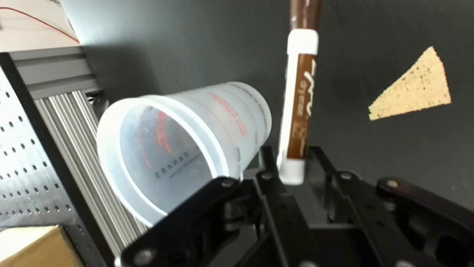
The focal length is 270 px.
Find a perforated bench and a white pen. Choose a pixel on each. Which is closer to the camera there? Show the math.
Perforated bench: at (33, 163), depth ≈ 29.4 cm
White pen: at (300, 103), depth ≈ 15.5 cm
Comparison: 15.5 < 29.4
Closer: white pen
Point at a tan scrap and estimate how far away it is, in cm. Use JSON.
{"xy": [414, 89], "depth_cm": 18.4}
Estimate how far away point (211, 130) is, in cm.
13.8
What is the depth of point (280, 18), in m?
0.21
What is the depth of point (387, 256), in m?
0.07
